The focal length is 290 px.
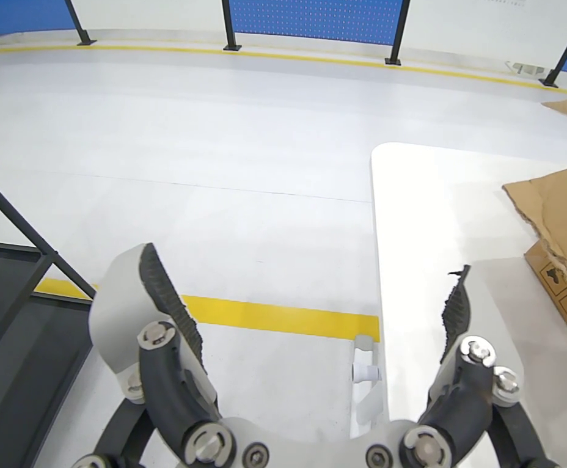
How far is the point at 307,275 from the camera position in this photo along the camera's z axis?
111.3 centimetres

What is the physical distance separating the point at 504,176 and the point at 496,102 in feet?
7.24

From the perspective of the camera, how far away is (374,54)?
8.011ft

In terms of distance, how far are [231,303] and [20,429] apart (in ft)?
2.21

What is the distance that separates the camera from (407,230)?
0.35 m

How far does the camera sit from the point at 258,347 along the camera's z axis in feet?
3.10

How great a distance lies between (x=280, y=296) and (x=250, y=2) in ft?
7.96

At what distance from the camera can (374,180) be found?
41.4 cm

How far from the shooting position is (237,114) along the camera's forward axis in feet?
6.15

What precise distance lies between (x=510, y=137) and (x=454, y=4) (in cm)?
117.5

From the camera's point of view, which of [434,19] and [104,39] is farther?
[104,39]

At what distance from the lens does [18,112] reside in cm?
193.5

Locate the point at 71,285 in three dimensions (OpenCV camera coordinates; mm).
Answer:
(-777, 189, 1114)

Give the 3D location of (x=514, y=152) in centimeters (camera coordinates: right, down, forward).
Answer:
(139.0, -50.2, 163.3)

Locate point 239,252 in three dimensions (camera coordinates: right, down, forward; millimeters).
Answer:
(-175, 76, 1195)

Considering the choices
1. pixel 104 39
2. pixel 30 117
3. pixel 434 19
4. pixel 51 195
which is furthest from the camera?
pixel 104 39

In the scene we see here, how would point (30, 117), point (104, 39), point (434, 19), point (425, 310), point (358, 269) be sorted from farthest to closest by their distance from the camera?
point (104, 39) → point (434, 19) → point (30, 117) → point (358, 269) → point (425, 310)

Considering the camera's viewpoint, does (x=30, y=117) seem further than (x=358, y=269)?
Yes

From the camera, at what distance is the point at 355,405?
31.88 inches

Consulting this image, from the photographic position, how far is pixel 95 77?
2221 millimetres

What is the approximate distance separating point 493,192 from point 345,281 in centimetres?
74.1

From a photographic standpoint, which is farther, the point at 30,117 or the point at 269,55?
the point at 269,55

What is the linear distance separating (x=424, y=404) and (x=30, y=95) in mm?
2810
